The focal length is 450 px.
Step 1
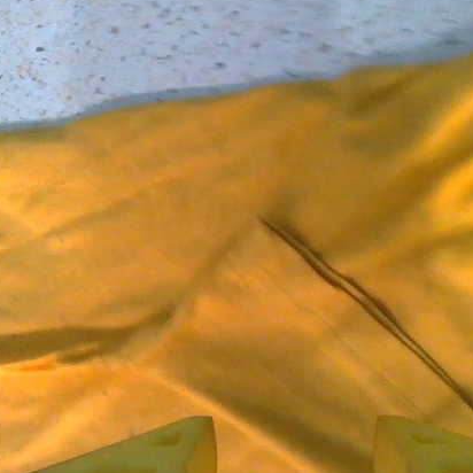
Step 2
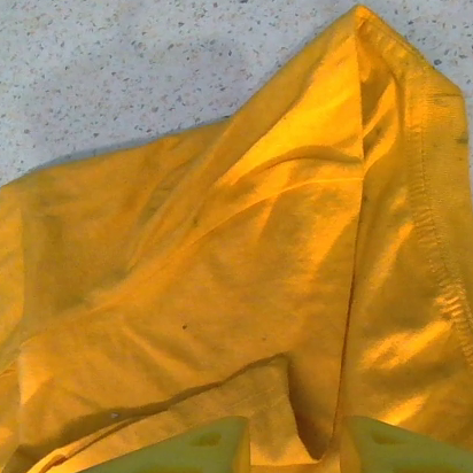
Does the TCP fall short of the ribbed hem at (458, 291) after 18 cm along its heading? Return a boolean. False
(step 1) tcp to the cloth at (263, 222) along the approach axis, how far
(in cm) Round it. 9 cm
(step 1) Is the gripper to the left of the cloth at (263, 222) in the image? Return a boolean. False
